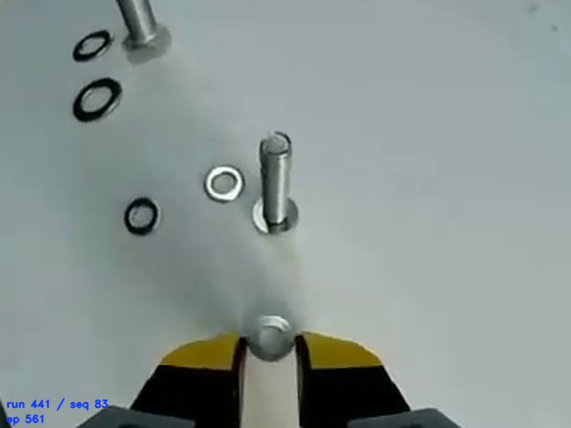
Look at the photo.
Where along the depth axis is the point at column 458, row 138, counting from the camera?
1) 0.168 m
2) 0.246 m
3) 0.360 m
1) 0.168 m
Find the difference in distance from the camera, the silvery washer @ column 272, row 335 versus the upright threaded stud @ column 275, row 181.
0.023 m
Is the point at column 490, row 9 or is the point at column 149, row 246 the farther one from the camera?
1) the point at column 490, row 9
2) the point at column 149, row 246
1) the point at column 490, row 9
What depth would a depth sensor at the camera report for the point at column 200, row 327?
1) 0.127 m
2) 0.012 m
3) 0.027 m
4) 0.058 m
1) 0.127 m
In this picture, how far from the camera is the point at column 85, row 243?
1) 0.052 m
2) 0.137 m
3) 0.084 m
2) 0.137 m
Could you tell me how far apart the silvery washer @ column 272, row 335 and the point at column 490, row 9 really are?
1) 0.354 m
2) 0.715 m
1) 0.354 m
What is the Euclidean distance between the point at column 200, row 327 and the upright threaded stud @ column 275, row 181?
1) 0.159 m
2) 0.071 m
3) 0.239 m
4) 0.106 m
2) 0.071 m
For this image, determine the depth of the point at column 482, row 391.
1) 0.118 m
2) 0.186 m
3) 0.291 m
1) 0.118 m
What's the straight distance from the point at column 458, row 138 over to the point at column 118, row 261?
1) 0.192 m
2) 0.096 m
1) 0.192 m
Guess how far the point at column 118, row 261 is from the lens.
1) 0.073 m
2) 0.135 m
2) 0.135 m
